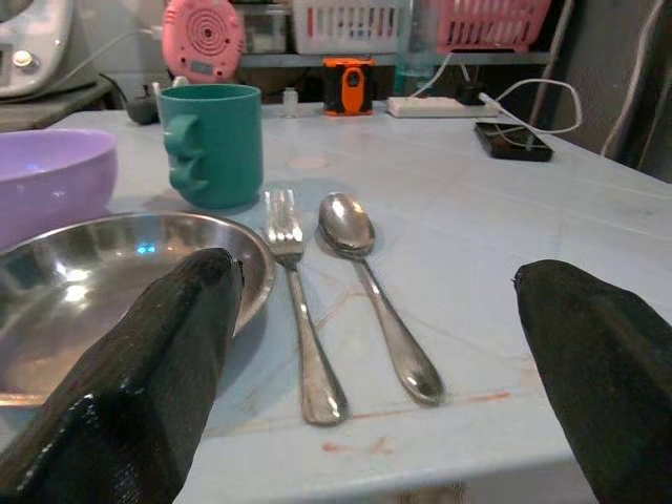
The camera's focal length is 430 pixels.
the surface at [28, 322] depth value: 8.6 in
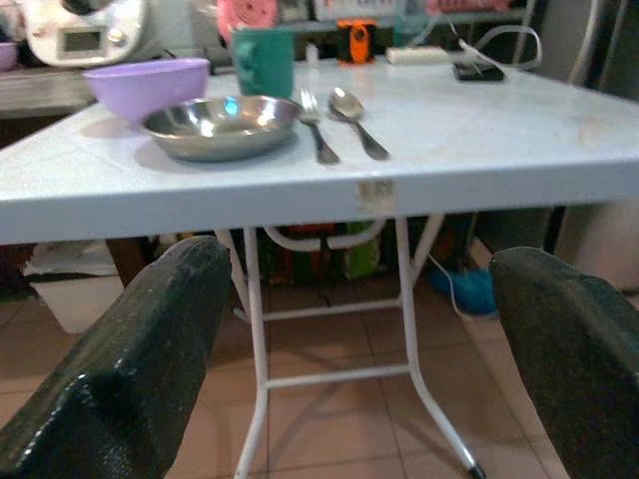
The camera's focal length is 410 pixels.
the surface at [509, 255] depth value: 3.7 in
